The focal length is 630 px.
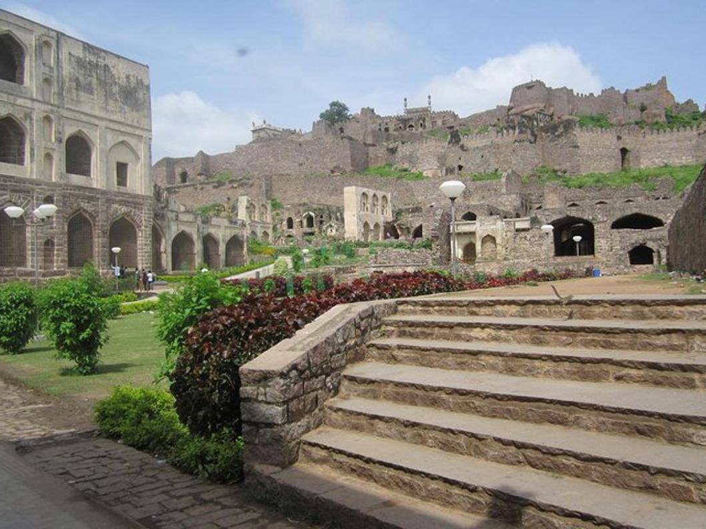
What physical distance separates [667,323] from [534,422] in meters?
1.68

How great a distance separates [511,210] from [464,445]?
44.8 metres

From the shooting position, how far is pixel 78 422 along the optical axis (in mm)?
7557

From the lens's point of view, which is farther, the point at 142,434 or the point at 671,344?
the point at 142,434

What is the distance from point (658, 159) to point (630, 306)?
194 ft

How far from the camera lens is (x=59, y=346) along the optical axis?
10.9m

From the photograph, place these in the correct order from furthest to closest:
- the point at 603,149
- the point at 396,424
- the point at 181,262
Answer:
the point at 603,149 → the point at 181,262 → the point at 396,424

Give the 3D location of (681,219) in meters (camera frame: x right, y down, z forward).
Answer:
(9.97, -1.38, 19.25)

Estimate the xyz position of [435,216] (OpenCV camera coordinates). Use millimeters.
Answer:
(6331, -3705, 48698)

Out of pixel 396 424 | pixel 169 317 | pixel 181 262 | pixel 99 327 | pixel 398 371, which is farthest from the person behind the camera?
pixel 181 262

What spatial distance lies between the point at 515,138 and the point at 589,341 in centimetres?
6036

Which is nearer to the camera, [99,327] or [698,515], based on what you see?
[698,515]

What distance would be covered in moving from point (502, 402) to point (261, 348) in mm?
2377

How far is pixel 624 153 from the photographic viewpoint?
5988cm

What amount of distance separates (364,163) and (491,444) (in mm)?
70690

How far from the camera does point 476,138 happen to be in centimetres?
6496

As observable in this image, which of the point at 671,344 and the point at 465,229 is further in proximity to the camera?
the point at 465,229

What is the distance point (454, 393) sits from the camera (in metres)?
4.85

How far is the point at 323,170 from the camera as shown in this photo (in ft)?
238

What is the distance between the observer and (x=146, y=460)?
592 cm

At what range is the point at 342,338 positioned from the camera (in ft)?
19.2

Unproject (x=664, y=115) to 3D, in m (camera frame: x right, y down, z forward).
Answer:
(31.85, -15.25, 64.73)

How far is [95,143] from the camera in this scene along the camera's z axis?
3242cm
